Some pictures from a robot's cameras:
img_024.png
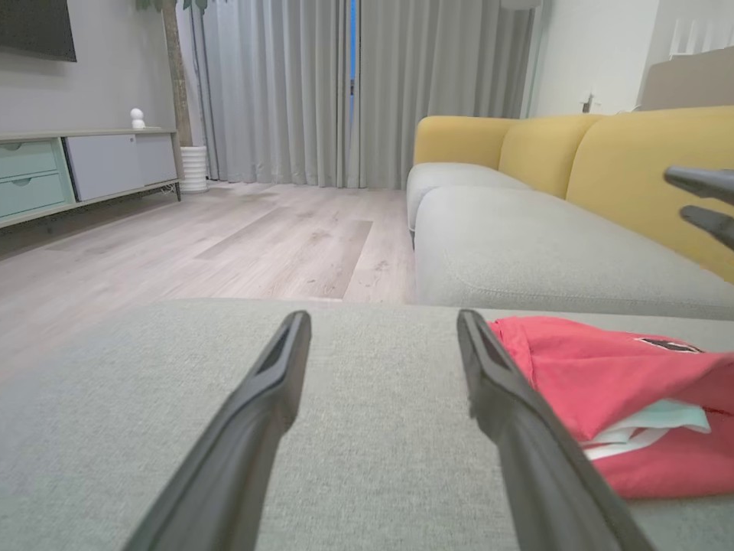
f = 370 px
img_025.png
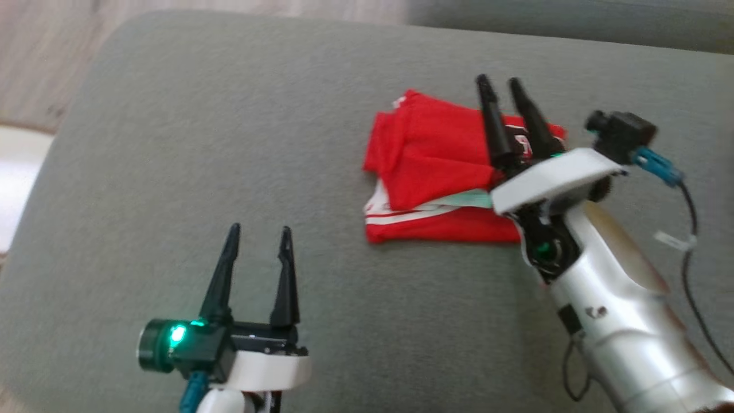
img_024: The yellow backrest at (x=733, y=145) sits 0.73 m from the camera.
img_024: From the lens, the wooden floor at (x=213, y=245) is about 1.83 m away.
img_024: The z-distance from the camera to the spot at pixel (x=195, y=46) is 3.34 m.
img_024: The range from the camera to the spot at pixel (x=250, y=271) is 1.52 m.
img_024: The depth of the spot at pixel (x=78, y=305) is 1.21 m.
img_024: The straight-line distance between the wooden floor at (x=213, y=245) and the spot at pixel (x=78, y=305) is 0.69 m.
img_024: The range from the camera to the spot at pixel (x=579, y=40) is 2.15 m.
